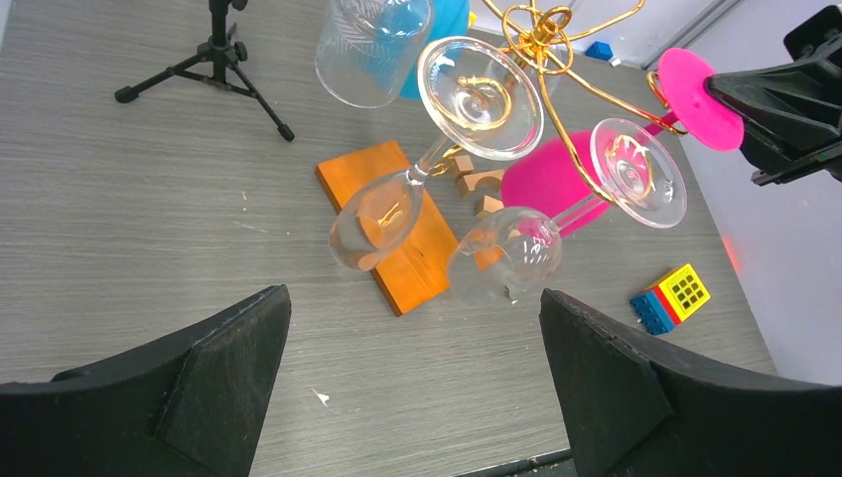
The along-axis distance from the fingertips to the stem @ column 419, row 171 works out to 12cm.
